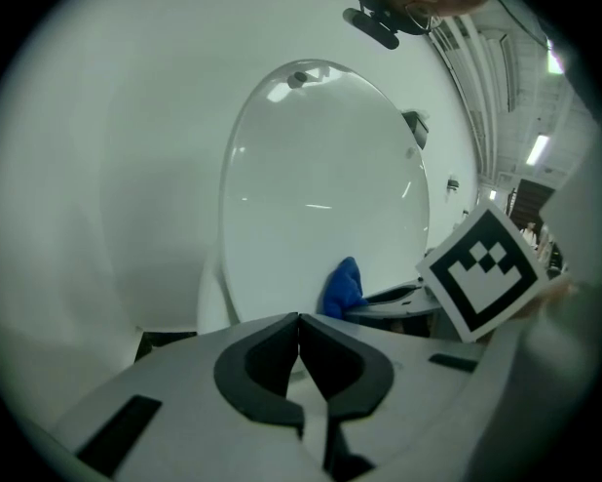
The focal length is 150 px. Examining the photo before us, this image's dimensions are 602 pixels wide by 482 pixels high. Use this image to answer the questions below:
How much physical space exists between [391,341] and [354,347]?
19 mm

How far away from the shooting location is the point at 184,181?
0.291 m

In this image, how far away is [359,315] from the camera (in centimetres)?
14.0

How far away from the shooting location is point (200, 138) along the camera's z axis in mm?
281

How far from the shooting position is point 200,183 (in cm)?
30.7

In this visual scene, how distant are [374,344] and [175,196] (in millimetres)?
431

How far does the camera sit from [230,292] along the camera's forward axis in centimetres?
12.0

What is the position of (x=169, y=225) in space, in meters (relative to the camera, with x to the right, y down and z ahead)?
(-0.308, -0.036, 0.272)

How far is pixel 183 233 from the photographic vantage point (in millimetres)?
289

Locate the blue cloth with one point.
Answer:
(342, 288)

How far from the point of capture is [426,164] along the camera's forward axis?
2.411ft

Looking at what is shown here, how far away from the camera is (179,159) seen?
10.87 inches

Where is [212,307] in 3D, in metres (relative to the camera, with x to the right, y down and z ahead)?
(-0.068, 0.052, 0.097)
